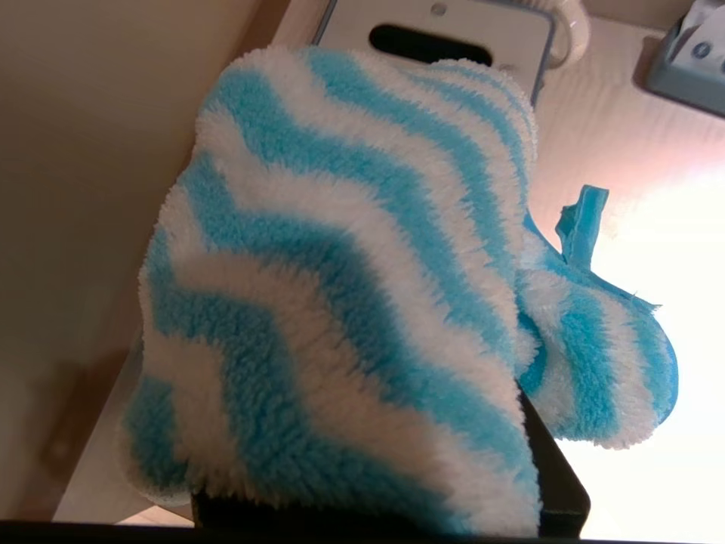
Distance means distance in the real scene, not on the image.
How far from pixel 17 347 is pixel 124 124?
9.5 cm

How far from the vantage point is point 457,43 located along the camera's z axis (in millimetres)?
352

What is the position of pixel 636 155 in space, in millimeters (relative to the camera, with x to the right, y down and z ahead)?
(230, -98, 437)

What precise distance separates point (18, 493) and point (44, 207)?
13.1cm

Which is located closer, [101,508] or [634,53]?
[101,508]

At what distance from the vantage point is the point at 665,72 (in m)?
0.433

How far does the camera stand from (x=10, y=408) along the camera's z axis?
17.6 centimetres

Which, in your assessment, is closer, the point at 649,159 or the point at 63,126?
the point at 63,126

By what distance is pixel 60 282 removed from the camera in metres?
0.182

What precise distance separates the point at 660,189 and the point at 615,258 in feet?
0.248

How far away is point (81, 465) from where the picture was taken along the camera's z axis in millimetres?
213

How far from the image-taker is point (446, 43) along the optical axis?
0.351 metres

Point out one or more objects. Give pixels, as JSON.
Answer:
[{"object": "cloth", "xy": [338, 302]}]

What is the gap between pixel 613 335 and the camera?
11.1cm

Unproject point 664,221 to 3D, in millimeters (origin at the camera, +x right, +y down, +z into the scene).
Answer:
(243, -40, 420)

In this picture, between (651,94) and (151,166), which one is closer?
(151,166)

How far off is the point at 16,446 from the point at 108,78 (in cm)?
15.1

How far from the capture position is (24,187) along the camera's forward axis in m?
0.149
